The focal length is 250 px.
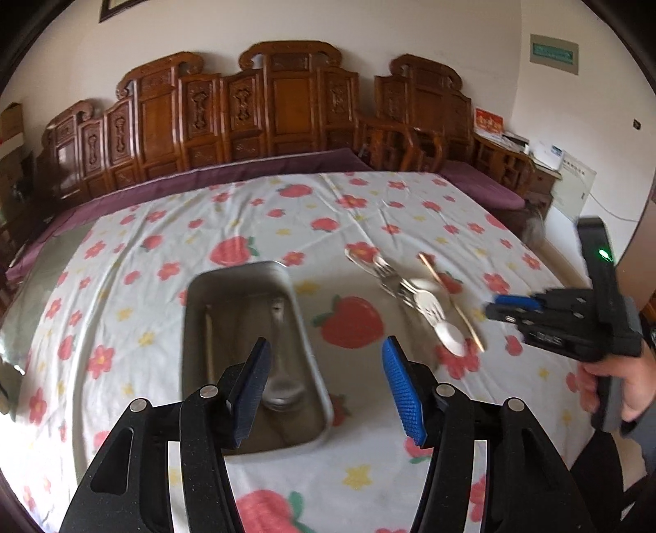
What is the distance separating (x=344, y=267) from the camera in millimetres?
373

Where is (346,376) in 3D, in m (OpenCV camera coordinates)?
(0.019, 0.102, 0.248)

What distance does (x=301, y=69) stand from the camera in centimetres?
92.8

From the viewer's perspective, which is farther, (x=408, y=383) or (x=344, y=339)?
(x=344, y=339)

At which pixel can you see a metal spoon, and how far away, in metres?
(283, 386), 0.225 metres

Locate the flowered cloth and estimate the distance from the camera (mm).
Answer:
(286, 213), 481 mm

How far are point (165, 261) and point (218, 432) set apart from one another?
1.305ft

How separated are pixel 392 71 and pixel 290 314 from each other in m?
1.44

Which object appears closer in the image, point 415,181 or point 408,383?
point 408,383

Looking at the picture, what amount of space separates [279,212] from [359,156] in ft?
2.66

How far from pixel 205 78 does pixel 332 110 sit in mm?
683

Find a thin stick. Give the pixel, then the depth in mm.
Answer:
[209, 344], 263 mm

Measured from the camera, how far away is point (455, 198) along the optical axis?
0.60 meters

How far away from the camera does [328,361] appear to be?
261mm

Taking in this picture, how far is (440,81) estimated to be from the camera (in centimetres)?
105.5

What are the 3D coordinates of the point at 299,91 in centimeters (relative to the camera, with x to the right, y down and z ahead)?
(-13.9, -92.7, 99.1)

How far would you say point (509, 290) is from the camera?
351 mm

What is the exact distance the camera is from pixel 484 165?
1222mm

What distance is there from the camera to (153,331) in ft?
0.88

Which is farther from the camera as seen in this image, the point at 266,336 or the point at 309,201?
the point at 309,201
